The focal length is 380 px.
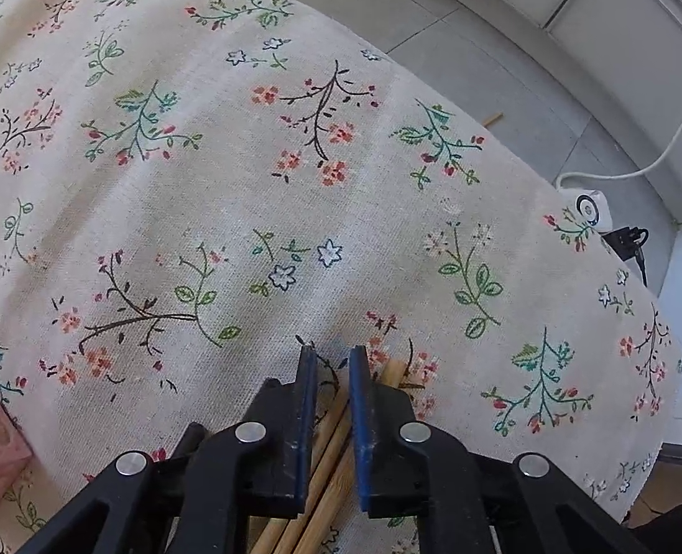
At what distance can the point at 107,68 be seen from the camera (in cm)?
13.8

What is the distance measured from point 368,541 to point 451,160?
6.11 inches

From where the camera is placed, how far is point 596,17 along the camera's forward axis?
1.125 feet

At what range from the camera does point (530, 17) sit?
1.395ft

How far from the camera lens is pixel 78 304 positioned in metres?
0.120

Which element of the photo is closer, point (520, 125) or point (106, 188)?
point (106, 188)

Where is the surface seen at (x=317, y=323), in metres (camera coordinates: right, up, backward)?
(-0.008, -0.016, -0.132)

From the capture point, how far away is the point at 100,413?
114mm

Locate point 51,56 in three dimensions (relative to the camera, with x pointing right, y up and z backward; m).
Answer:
(-0.158, 0.119, -0.138)

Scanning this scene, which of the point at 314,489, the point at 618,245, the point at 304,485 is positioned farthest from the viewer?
the point at 618,245

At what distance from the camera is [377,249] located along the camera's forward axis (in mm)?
138

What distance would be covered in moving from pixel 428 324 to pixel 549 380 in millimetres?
61

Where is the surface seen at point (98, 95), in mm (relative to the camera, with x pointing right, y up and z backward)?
(-111, 82, -135)

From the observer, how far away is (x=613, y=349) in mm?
145

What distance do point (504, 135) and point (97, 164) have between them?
1.645 feet

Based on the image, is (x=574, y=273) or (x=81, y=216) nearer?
(x=81, y=216)

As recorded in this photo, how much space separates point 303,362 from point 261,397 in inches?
0.84

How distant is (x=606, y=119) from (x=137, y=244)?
683mm

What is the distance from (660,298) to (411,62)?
1.780 ft

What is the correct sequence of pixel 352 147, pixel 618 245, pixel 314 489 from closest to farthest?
pixel 314 489 → pixel 352 147 → pixel 618 245

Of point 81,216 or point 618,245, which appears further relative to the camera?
point 618,245

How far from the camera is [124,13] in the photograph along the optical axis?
0.145 metres

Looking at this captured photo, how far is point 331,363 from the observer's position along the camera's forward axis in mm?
130
